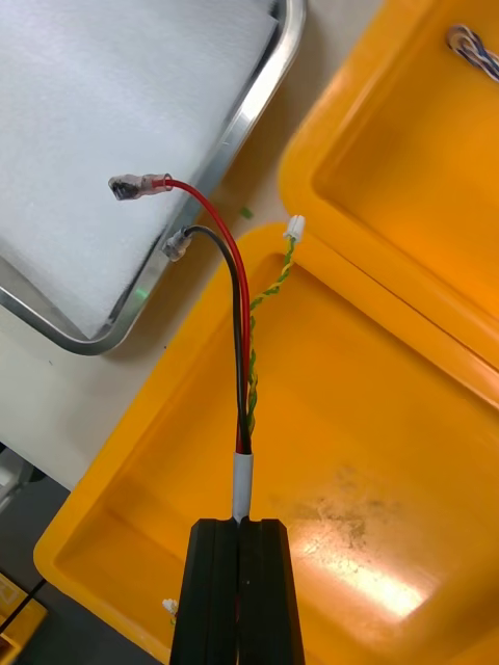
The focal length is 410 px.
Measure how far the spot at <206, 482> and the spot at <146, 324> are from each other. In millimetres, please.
133
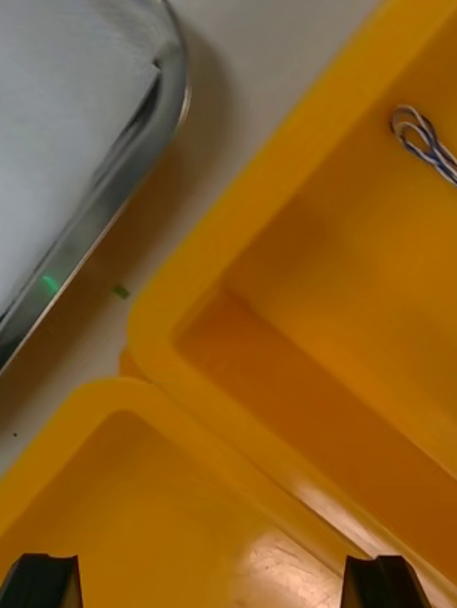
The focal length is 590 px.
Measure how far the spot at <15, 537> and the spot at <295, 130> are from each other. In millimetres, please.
294
